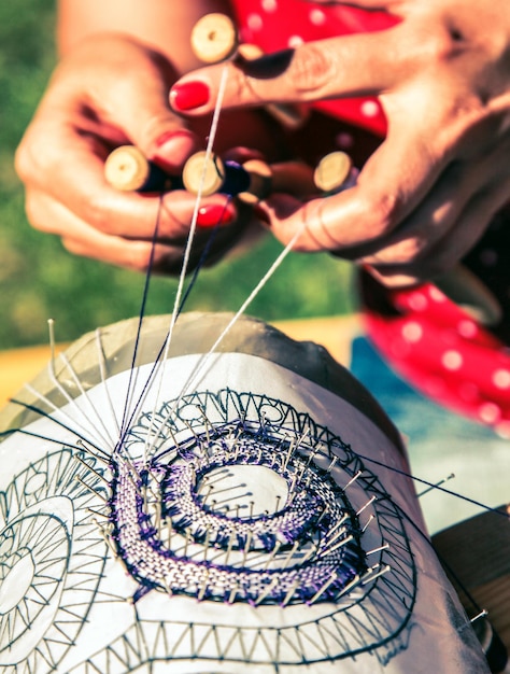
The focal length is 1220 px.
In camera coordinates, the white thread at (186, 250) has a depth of 16.6 inches.
